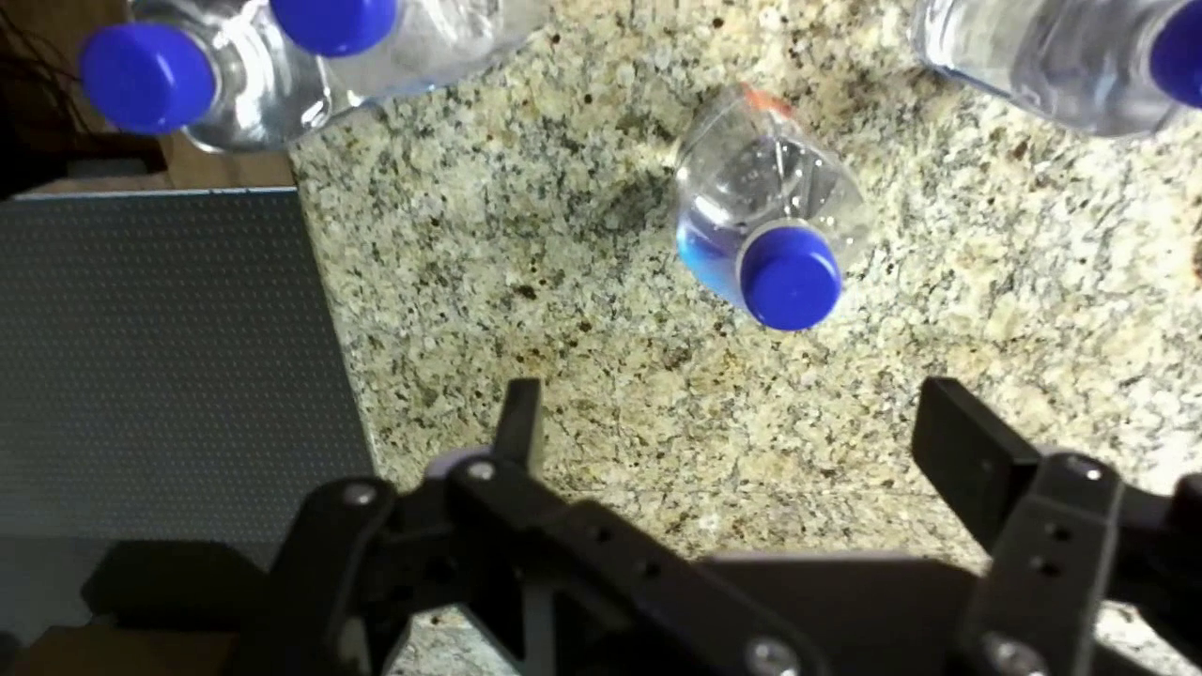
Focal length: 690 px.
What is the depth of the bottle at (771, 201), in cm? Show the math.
Physical size ≈ 6.4 cm
Edge pixels: (710, 289), (814, 141)
Size in the image = √((814 - 710)² + (289 - 141)²) = 181 px
Depth = focal length · physical size / size in the image = 690 · 6.4 / 181 = 24.4 cm
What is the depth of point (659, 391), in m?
0.450
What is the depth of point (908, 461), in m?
0.458
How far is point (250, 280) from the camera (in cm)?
143.3
